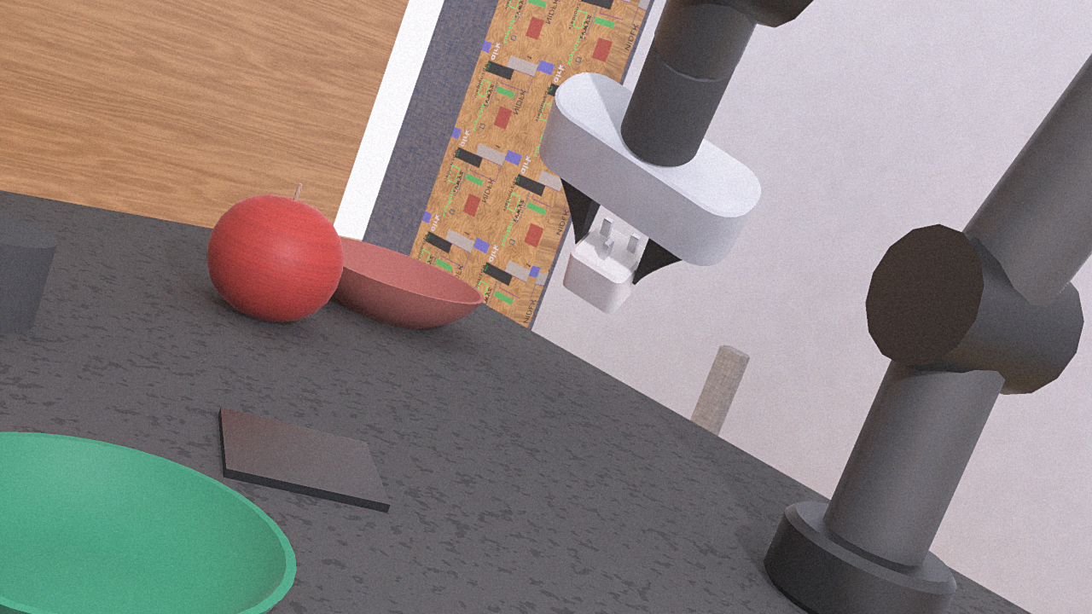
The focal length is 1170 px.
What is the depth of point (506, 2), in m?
2.283
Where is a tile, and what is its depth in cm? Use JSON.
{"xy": [299, 460], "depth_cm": 47.6}
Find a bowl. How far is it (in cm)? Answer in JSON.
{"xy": [397, 299], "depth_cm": 74.0}
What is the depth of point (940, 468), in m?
0.523
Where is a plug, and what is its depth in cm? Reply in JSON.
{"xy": [604, 267], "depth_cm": 78.0}
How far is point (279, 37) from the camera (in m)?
1.002
